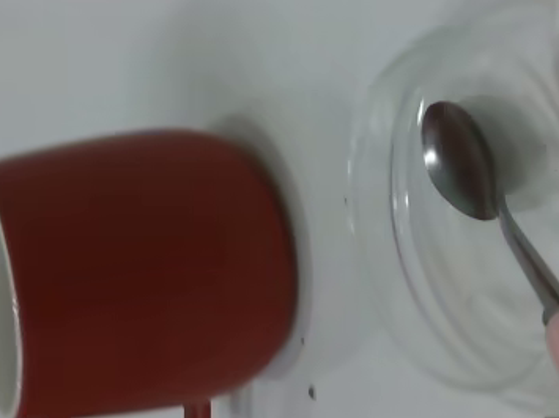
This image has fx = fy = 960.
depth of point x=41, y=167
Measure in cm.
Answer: About 28.1 cm.
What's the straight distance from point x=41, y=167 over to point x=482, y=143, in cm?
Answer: Roughly 13.2 cm.
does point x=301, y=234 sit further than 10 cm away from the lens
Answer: yep
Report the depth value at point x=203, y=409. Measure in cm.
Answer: Around 33.3 cm.
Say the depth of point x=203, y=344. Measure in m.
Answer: It's 0.284 m away.
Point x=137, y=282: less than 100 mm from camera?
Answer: nope
